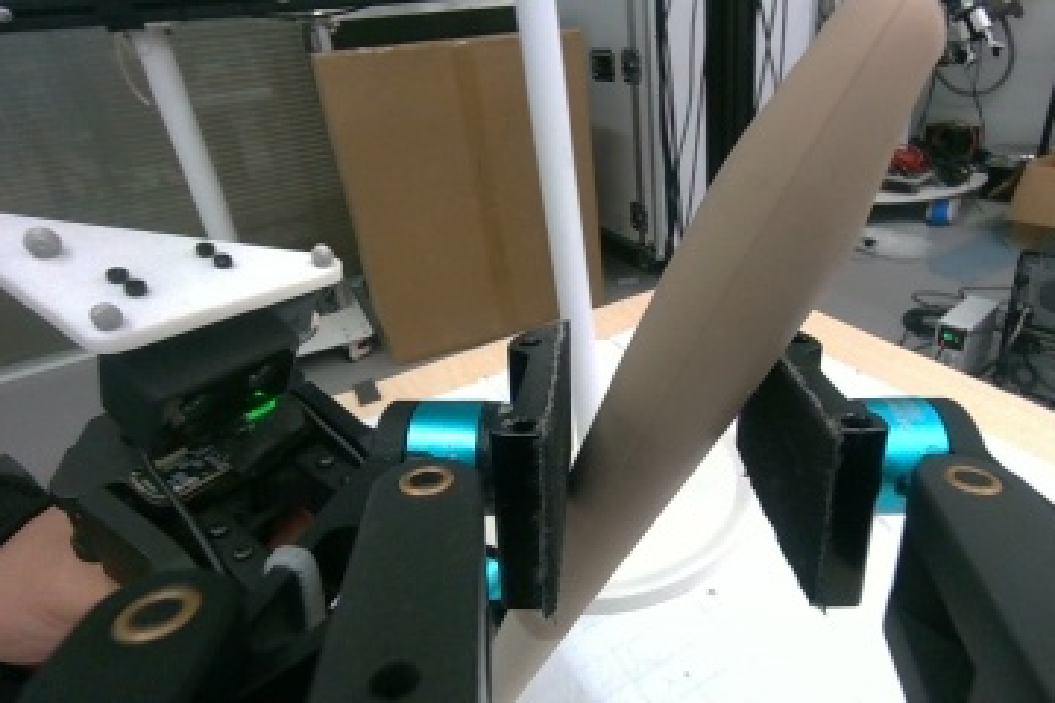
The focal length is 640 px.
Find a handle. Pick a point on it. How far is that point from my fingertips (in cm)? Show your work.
Where the fingertips would meet: pixel (641, 388), depth ≈ 11.2 cm
Handle: pixel (748, 279), depth ≈ 7.5 cm
Forward = object depth − fingertip depth = 7.5 − 11.2 = -3.7 cm
Right of the fingertips ≈ 1.0 cm
Down from the fingertips ≈ -1.5 cm
Total distance = √(forward² + right² + down²) = √((-3.7)² + 1.0² + (-1.5)²) = 4.1 cm
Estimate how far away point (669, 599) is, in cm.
35.0
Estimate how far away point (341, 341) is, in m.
2.036
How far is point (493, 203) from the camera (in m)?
1.881
